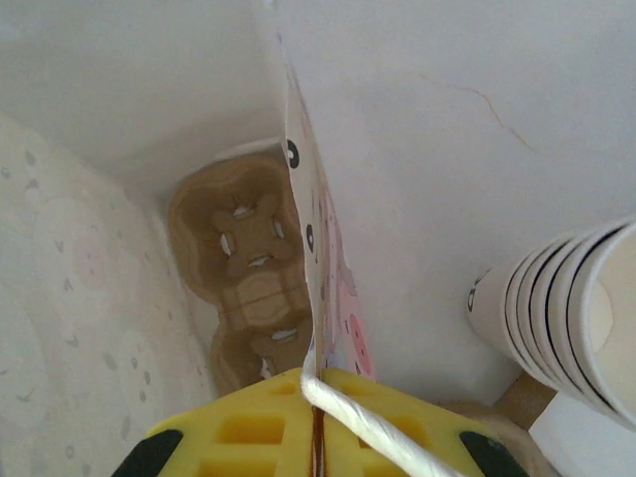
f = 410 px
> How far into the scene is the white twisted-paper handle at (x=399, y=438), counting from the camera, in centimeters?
6.0 cm.
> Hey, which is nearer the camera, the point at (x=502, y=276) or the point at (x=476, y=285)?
The point at (x=502, y=276) is closer.
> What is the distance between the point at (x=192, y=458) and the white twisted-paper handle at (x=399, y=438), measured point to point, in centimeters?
Straight line: 3.0 cm.
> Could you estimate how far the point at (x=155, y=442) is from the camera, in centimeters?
I'd say 6.0 cm.
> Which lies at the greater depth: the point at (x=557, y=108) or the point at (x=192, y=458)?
The point at (x=557, y=108) is more distant.
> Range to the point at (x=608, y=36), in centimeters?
Depth: 35.4 cm.
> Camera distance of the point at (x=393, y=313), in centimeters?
Looks like 33.3 cm.
